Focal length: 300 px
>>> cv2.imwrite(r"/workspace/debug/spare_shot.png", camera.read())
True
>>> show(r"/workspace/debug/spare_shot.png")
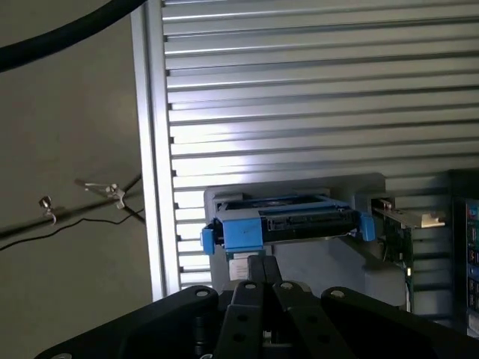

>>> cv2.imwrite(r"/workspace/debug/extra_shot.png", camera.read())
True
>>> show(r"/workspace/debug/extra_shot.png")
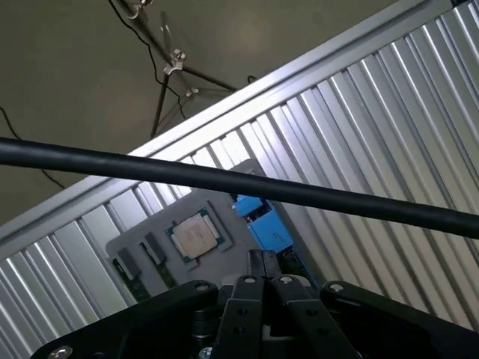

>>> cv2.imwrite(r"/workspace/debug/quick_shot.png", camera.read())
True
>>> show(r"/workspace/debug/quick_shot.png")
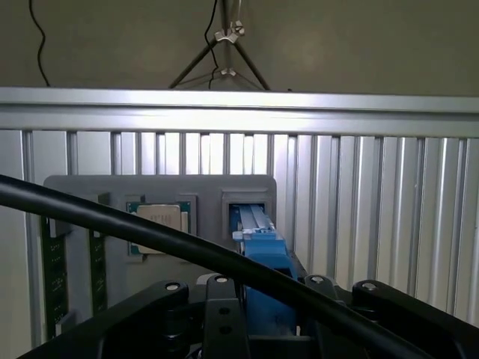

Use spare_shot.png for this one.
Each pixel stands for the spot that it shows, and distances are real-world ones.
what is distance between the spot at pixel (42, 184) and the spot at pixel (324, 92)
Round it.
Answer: 1.3 m
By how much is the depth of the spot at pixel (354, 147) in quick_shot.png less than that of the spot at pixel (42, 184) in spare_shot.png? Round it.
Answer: 1.0 m
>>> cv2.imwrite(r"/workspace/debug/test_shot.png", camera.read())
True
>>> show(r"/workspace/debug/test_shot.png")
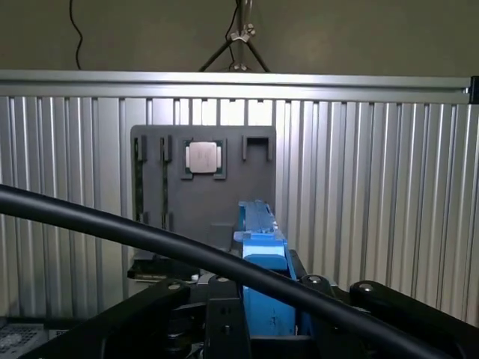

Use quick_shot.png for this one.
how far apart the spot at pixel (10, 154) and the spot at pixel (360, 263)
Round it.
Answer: 0.3 m
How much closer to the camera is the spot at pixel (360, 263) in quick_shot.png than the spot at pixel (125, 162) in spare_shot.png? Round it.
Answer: 1.0 m
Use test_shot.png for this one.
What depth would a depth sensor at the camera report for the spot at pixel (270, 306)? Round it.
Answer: 0.1 m
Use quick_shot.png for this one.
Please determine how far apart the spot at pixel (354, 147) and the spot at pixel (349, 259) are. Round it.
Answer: 0.1 m
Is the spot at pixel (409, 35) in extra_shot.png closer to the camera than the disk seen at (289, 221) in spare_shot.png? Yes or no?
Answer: no
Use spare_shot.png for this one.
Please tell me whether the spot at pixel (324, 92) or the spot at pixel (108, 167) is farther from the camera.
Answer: the spot at pixel (108, 167)
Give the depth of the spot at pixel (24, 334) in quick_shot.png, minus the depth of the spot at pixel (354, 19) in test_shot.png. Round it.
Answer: -1.0 m
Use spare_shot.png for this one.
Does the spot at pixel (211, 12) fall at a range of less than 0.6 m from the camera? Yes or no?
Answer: yes
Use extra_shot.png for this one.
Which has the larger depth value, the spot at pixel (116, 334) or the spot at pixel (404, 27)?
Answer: the spot at pixel (404, 27)
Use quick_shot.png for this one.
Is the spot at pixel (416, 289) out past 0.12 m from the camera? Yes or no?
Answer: yes
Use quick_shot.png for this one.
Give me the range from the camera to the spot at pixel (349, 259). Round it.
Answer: 0.3 m
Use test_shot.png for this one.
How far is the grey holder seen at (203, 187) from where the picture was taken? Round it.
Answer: 0.4 m
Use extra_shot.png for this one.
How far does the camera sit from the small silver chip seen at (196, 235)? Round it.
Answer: 0.3 m
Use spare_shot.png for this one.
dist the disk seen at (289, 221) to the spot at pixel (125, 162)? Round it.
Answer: 1.2 m
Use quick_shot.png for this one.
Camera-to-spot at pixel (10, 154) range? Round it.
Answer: 0.3 m
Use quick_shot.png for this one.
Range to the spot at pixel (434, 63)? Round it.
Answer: 1.1 m
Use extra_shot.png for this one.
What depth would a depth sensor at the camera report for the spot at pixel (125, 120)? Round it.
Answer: 1.2 m
